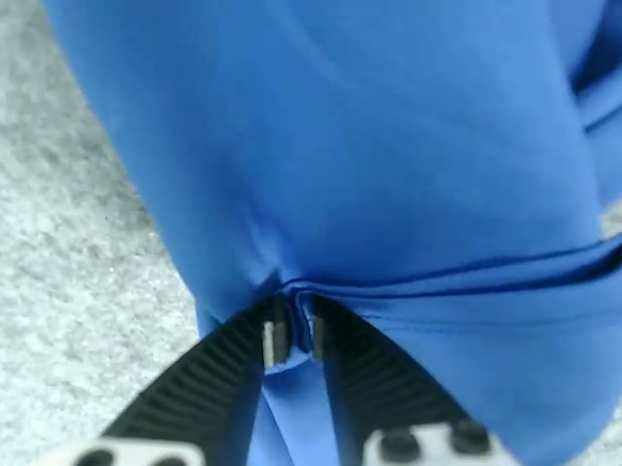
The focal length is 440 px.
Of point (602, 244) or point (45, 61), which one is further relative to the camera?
point (602, 244)

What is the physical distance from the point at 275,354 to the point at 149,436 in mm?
46

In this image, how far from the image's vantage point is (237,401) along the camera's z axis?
9.1cm

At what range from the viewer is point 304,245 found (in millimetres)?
124

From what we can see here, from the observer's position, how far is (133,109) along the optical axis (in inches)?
3.76

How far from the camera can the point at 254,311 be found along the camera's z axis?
0.397 feet

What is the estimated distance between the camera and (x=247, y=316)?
11.7cm

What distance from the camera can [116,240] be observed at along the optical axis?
0.374 ft

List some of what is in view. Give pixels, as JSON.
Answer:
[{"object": "blue shirt", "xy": [369, 145]}]

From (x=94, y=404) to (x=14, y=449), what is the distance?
0.127ft

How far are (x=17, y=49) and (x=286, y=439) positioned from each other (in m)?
0.138

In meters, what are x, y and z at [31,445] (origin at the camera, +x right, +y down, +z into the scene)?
(-0.097, 0.074, 0.152)

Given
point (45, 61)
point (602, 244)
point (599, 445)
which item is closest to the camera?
point (45, 61)

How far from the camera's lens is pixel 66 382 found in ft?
0.454

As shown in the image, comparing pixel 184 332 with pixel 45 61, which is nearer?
pixel 45 61

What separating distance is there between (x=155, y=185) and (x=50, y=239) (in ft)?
0.106

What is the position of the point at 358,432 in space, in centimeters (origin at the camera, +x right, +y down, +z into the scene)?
(0.9, 3.7, 8.2)

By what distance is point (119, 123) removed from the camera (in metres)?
0.097
